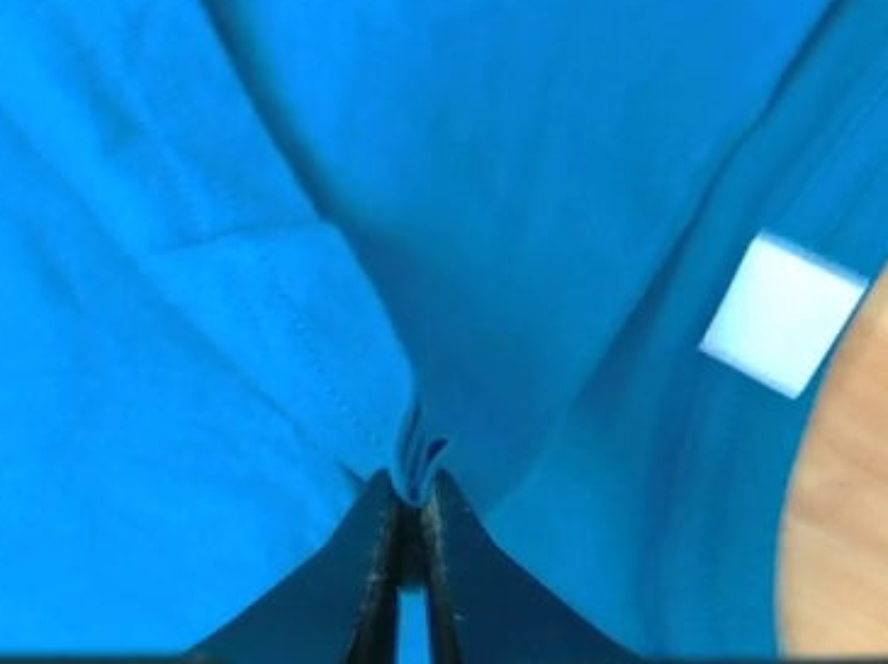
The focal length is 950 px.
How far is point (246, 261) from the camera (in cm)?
20.3
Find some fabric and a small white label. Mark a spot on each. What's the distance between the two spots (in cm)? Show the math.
Fabric: pixel (152, 166), depth ~ 20.7 cm
Small white label: pixel (789, 300), depth ~ 18.9 cm
Offset in the image plane ~ 13.7 cm
Depth offset = 20.7 - 18.9 = 1.8 cm
Straight-line distance = sqrt(offset in the image plane**2 + depth offset**2) = sqrt(13.7**2 + 1.8**2) = 13.8 cm
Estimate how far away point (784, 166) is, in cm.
19.1
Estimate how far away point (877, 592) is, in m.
0.19
